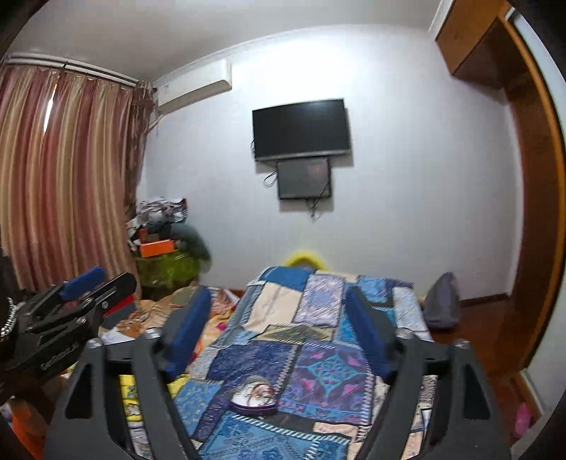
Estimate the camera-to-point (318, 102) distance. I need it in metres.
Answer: 1.39
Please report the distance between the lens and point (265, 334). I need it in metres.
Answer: 0.67
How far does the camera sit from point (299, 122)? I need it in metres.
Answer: 1.46
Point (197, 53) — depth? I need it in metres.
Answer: 1.52
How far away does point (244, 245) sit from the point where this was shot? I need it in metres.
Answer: 1.84
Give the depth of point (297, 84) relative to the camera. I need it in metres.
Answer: 1.46
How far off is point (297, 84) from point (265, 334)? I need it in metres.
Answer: 1.74
